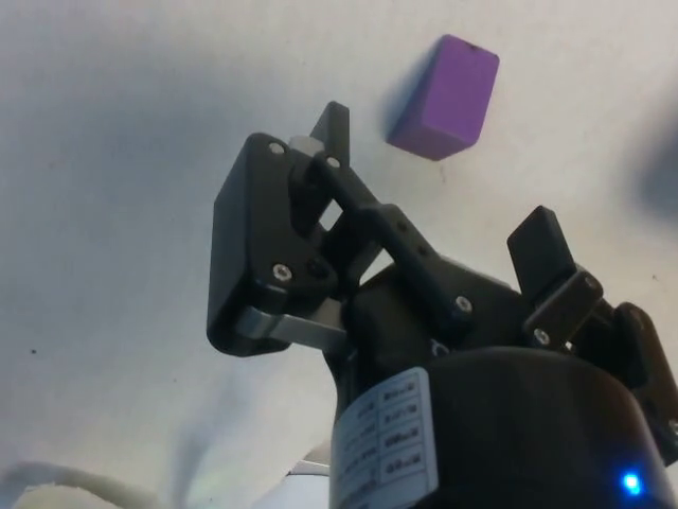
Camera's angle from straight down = 39 deg
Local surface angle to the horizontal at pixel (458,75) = 46 deg
